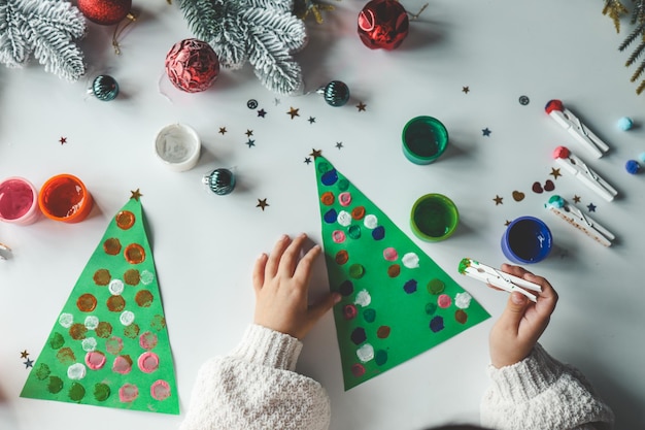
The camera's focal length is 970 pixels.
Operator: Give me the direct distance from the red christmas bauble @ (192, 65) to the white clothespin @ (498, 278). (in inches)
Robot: About 13.4 in
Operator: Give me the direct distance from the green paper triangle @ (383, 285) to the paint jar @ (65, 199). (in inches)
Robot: About 12.4 in
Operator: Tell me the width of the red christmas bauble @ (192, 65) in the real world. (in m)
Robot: About 0.051 m
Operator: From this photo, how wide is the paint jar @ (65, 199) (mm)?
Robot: About 51 mm
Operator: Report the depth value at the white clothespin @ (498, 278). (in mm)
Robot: About 871 mm
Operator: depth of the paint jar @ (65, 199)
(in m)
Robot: About 0.928 m
